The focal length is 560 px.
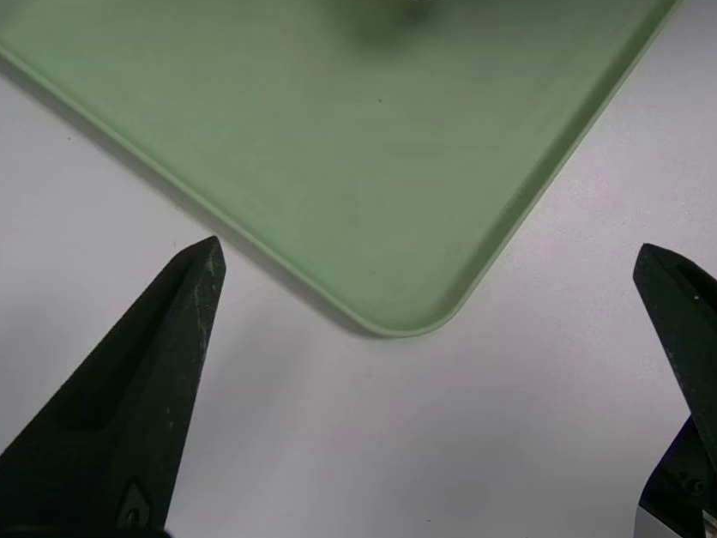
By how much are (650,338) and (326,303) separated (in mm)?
169

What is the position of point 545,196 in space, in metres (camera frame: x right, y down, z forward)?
(0.093, -0.036, 0.271)

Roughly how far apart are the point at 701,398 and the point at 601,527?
0.219 meters

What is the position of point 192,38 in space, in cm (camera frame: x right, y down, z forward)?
(-7.3, -10.1, 24.8)

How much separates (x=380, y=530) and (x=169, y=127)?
208 millimetres

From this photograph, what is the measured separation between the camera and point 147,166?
248mm

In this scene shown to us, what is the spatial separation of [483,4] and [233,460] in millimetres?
244

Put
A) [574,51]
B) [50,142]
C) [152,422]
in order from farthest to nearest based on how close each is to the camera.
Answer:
[574,51] > [50,142] > [152,422]

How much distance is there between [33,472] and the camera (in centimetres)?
7.0

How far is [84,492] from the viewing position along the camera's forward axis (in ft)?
0.221

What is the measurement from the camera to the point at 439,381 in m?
0.263

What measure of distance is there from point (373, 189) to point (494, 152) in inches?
2.45

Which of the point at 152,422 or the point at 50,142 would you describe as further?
the point at 50,142

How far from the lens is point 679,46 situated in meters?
0.281

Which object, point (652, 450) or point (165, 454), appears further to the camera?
point (652, 450)

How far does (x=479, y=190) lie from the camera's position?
0.866ft

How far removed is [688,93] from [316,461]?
0.265 meters

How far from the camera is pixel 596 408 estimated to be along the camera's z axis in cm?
27.3

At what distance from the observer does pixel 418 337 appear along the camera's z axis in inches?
10.34

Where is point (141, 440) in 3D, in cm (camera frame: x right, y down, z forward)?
(-3.1, 2.5, 8.1)

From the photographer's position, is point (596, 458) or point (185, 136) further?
point (596, 458)

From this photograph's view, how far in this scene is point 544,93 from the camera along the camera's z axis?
0.269 m

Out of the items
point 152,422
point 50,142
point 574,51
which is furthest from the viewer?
point 574,51
